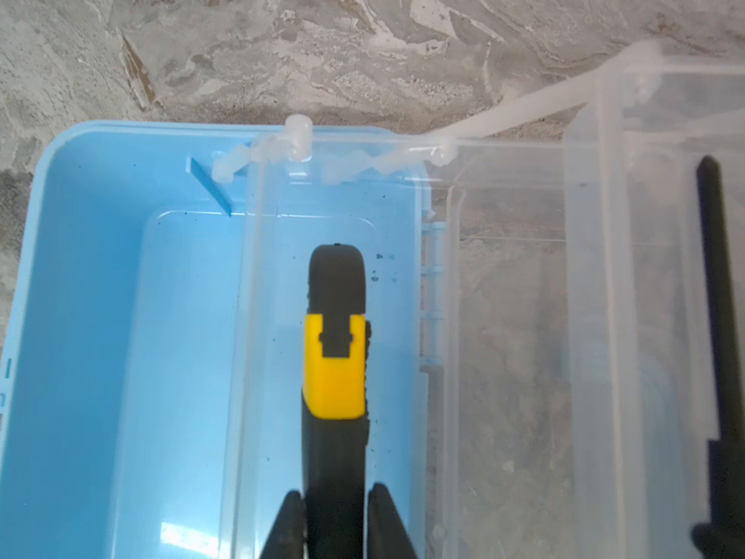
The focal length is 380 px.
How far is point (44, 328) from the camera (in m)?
0.148
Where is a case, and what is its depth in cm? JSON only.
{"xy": [94, 374], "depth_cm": 17.8}
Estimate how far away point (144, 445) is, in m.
0.200
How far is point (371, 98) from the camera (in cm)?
22.4
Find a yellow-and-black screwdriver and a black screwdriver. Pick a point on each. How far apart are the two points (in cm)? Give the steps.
Yellow-and-black screwdriver: pixel (334, 374), depth ≈ 8.1 cm
Black screwdriver: pixel (724, 344), depth ≈ 8.7 cm
Gap across the image ≈ 9.0 cm
Depth gap = 8.7 - 8.1 = 0.6 cm
Distance = √(gap across the image² + depth gap²) = √(9.0² + 0.6²) = 9.0 cm
